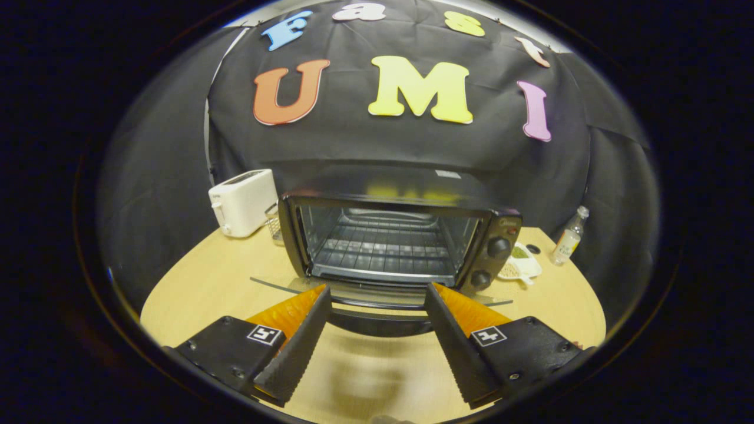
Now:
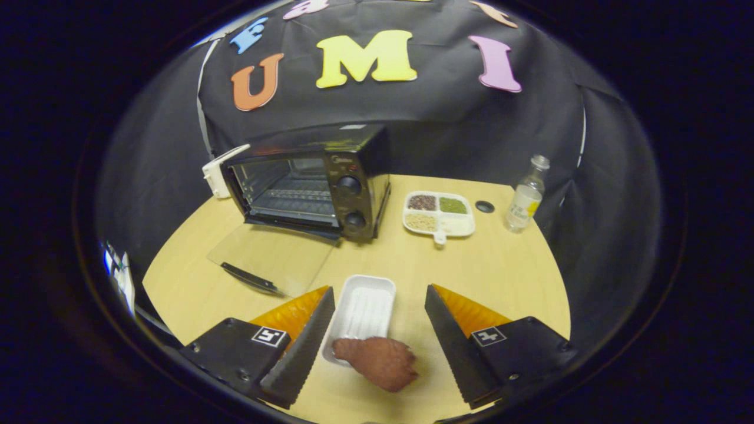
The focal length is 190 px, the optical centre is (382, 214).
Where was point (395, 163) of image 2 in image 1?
hidden
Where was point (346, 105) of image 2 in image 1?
[398, 139]
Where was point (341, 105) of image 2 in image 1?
[392, 138]
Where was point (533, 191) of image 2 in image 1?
[576, 233]
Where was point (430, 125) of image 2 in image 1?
[478, 172]
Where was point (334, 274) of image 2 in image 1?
hidden
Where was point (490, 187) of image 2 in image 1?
[528, 231]
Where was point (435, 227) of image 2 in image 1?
[517, 272]
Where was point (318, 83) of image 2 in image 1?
[370, 108]
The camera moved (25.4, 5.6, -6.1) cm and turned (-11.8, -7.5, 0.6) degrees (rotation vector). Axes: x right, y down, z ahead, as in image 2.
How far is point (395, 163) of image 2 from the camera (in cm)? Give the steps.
In image 1: hidden, so can't triangulate
Depth: about 67.8 cm
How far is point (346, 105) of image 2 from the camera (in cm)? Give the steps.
In image 1: (398, 139)
Lens distortion: too large to triangulate
Depth: about 55.8 cm
